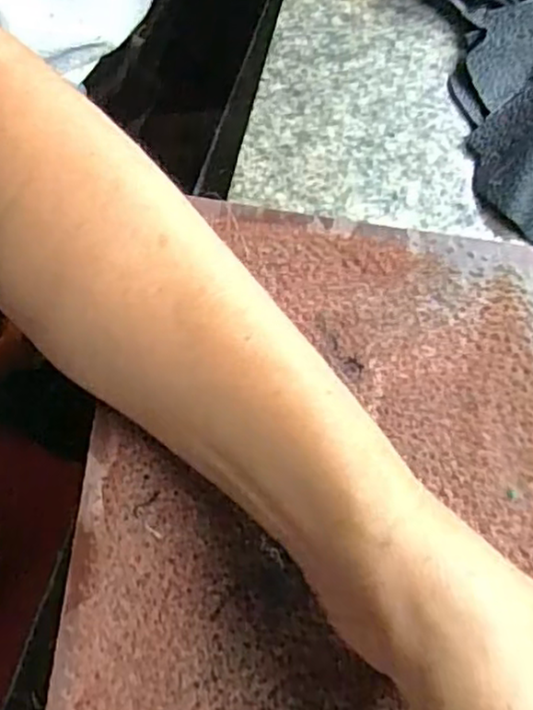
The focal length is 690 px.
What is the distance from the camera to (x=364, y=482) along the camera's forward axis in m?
0.208

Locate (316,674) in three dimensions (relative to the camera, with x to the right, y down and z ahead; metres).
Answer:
(0.013, 0.104, 0.253)

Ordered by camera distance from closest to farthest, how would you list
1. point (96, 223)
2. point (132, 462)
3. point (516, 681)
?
1. point (516, 681)
2. point (96, 223)
3. point (132, 462)

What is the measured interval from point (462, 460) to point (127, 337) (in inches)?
5.52

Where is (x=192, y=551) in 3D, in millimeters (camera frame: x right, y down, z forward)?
(-28, 67, 255)

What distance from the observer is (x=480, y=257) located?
0.311 meters

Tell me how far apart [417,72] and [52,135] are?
0.223 meters

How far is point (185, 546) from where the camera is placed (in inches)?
10.05

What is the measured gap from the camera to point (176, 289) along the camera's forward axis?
0.725ft

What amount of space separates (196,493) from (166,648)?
0.051 metres

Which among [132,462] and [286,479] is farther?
[132,462]

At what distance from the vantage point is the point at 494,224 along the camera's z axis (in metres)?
0.345

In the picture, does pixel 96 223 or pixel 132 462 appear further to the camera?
pixel 132 462

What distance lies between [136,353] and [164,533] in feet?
0.231

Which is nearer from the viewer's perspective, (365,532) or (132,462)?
(365,532)

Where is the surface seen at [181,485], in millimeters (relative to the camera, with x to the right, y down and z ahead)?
(-33, 46, 261)

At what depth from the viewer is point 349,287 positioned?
0.296 m

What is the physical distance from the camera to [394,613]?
0.661ft

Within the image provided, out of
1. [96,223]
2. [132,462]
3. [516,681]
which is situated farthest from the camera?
[132,462]

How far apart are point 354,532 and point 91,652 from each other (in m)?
0.103

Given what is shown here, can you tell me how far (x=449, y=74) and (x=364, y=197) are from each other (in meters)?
0.096

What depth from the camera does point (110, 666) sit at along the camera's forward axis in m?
0.241

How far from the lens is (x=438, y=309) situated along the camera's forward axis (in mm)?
301
